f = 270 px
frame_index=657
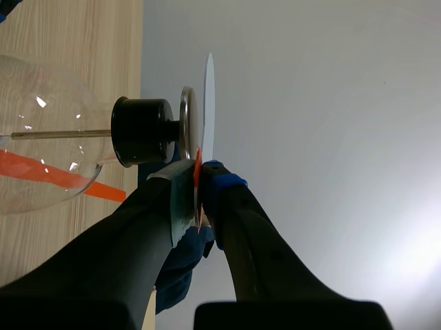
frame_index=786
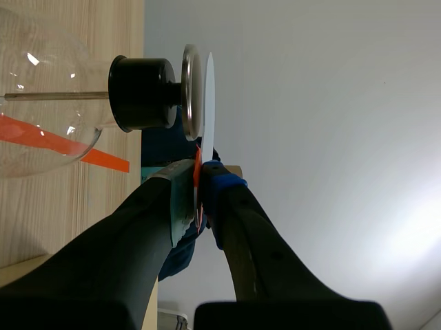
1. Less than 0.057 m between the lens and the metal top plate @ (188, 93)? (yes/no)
no
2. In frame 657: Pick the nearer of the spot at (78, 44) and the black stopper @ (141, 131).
the black stopper @ (141, 131)
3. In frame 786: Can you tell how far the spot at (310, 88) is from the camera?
0.966 m
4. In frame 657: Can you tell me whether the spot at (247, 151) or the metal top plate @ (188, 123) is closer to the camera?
the metal top plate @ (188, 123)
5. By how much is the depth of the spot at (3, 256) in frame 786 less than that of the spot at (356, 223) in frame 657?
1.066 m
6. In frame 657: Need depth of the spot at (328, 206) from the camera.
1.205 m
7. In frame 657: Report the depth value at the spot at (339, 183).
1.131 m
